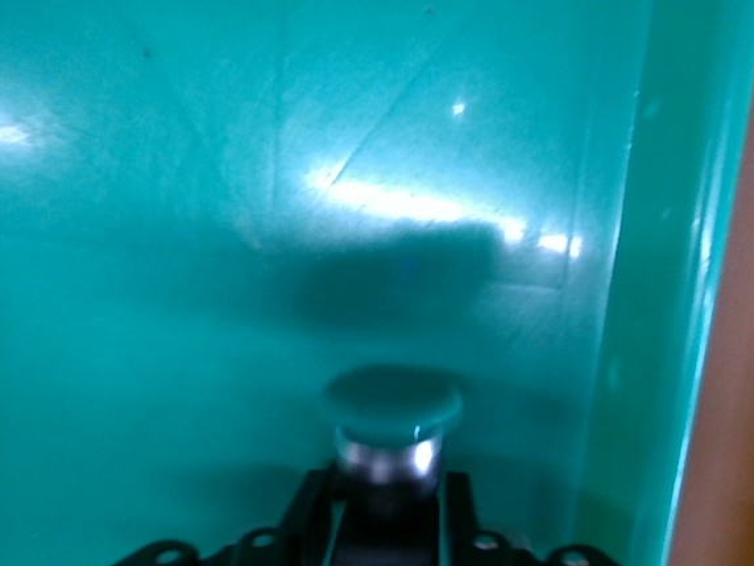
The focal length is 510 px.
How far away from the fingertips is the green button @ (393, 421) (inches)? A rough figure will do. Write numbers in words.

Two inches

